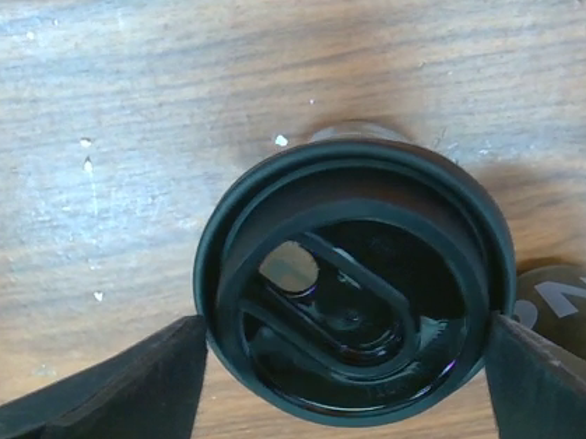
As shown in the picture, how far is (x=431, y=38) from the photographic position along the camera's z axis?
0.216 meters

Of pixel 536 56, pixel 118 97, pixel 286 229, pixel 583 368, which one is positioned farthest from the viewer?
pixel 118 97

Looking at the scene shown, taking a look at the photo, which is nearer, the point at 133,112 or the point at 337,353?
the point at 337,353

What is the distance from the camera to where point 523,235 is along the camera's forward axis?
0.241m

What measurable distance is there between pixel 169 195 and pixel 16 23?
87 millimetres

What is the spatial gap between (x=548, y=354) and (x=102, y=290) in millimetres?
216

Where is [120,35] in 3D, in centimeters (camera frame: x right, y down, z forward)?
(-6.7, -7.1, 22.7)

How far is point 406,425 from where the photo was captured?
28.4 cm

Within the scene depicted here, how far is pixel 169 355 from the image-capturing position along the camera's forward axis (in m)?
0.121

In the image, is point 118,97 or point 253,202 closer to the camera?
point 253,202

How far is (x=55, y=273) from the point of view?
268mm

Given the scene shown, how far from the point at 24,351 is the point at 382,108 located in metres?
0.214

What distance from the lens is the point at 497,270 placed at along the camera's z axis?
0.145m

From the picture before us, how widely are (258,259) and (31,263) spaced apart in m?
0.174

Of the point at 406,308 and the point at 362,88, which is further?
the point at 362,88

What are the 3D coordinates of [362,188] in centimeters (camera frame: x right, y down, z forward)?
(1.7, -0.7, 13.2)

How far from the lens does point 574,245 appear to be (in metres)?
0.240

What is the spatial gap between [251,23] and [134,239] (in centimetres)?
10.9

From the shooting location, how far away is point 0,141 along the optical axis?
24.7 cm

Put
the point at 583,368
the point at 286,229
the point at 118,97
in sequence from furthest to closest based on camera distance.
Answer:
the point at 118,97
the point at 286,229
the point at 583,368

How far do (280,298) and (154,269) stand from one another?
0.132m

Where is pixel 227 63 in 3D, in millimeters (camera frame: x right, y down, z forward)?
(-26, -62, 227)

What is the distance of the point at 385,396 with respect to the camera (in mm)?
150
